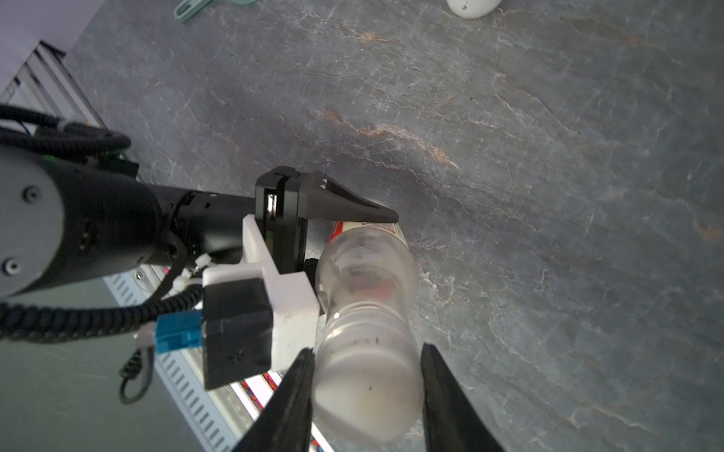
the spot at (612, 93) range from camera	0.25 metres.
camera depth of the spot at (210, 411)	0.31 metres.
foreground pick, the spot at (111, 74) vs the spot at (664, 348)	The spot at (664, 348).
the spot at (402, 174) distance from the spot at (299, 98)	0.16 metres.
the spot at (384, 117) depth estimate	0.30 metres.
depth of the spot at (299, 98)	0.32 metres.
